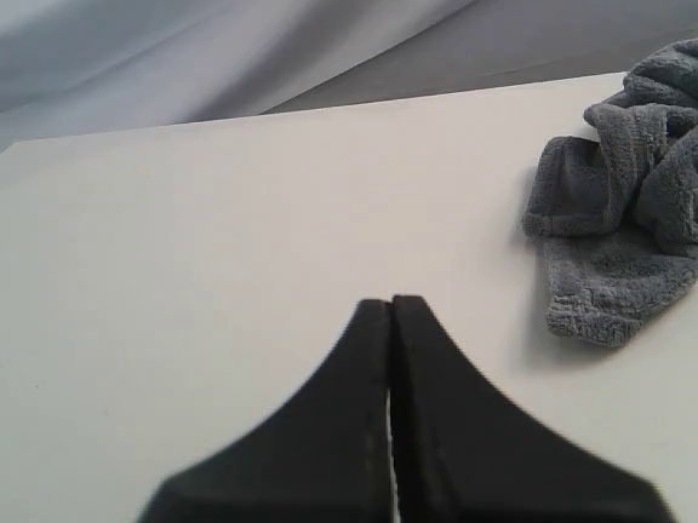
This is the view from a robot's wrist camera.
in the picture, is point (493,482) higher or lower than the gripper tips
Lower

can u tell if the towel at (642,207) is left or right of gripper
Right

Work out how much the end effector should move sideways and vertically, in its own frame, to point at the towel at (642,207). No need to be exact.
17 cm right, 7 cm down

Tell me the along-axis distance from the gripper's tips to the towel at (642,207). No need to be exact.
28 cm

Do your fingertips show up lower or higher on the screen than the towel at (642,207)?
Lower

